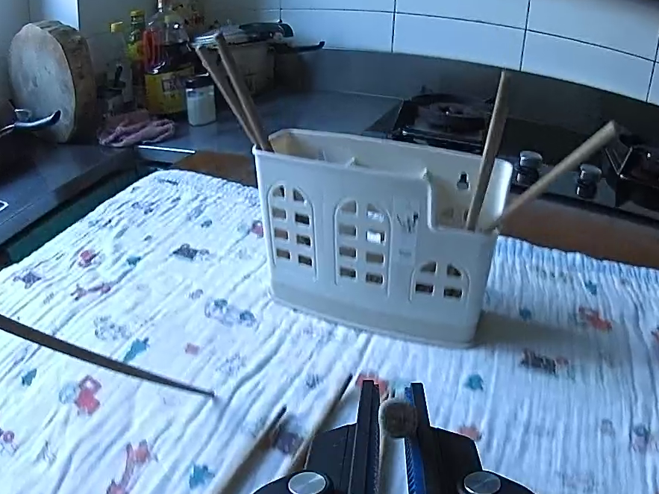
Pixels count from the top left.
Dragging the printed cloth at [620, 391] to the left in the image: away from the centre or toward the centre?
toward the centre
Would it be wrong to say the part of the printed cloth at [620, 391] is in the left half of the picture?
yes
